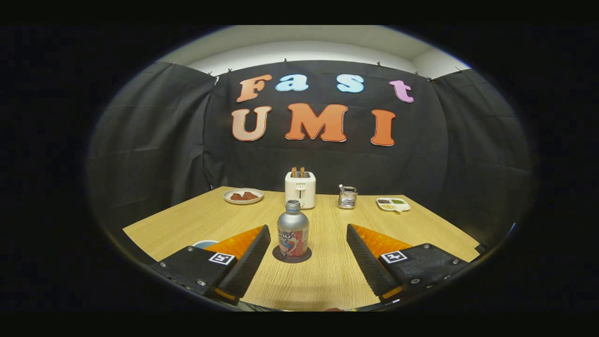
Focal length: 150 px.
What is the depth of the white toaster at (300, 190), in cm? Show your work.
Real size ≈ 14.0 cm
Edges: (285, 190), (315, 190)
Size in the image = 315 - 285 = 30 px
Distance = focal length * real size / size in the image = 150 * 14.0 / 30 = 70.0 cm
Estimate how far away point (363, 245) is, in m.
0.100
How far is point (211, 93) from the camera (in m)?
1.041
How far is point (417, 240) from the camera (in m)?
0.361
